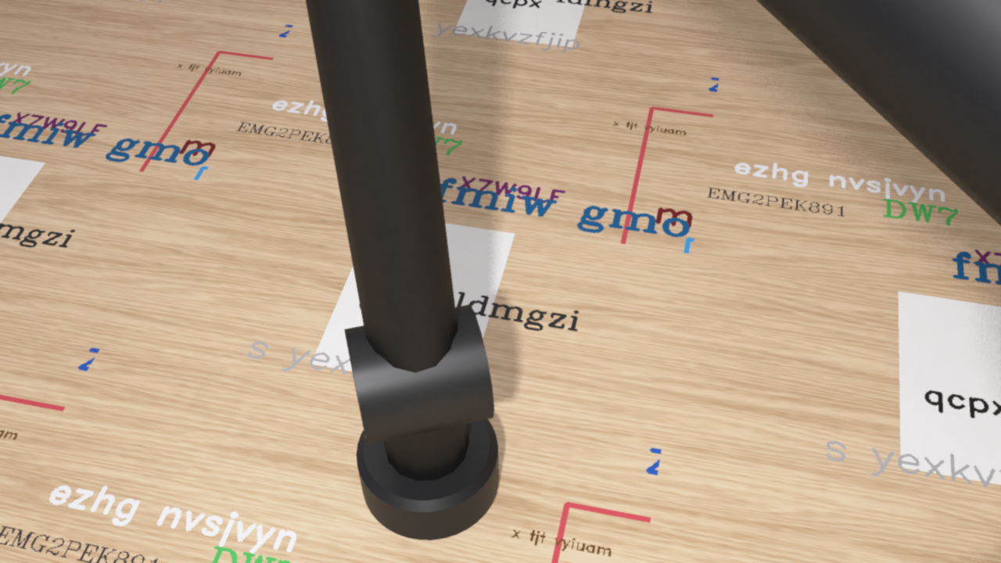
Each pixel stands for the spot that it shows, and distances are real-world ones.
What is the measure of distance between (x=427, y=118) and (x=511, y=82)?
1.260ft

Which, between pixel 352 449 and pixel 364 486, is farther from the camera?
pixel 352 449

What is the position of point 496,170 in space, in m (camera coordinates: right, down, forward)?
(-0.002, -0.074, 0.743)

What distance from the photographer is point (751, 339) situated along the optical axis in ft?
2.106

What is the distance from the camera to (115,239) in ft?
2.312

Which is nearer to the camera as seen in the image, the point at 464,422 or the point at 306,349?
the point at 464,422

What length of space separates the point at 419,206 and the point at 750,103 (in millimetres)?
411

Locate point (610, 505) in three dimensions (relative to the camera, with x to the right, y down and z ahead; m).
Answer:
(0.056, 0.115, 0.571)

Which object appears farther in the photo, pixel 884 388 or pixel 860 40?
pixel 884 388

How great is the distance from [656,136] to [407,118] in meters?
0.372

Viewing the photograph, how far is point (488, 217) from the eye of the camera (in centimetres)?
71.3

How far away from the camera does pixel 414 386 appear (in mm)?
485

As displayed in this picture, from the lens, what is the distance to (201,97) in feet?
2.624

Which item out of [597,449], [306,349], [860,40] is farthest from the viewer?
[306,349]

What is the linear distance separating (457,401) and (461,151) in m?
0.300

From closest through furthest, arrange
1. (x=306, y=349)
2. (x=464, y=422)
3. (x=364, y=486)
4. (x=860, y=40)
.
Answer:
(x=860, y=40) → (x=464, y=422) → (x=364, y=486) → (x=306, y=349)

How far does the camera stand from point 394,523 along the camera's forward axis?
0.550m

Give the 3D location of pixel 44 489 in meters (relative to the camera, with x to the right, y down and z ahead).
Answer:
(-0.238, 0.109, 0.582)

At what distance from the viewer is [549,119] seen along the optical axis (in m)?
0.777

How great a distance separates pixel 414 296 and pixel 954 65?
0.307 m

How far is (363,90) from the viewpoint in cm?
41.0

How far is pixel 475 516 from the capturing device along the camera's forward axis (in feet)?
1.821

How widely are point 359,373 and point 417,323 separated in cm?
3.6
